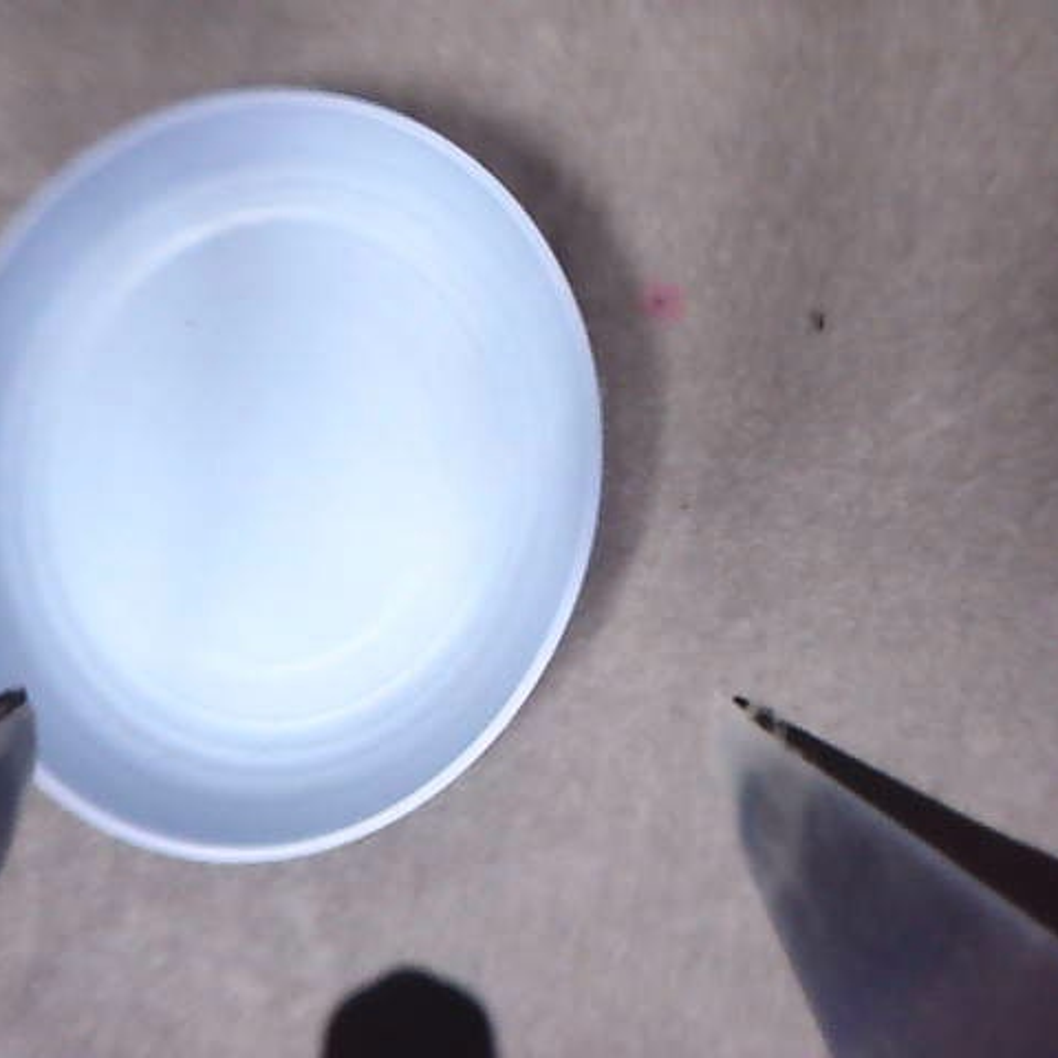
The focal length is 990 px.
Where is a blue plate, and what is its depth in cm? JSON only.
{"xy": [258, 468], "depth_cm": 28.3}
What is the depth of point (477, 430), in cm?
26.2
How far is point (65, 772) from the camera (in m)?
0.280
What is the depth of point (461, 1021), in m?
0.257
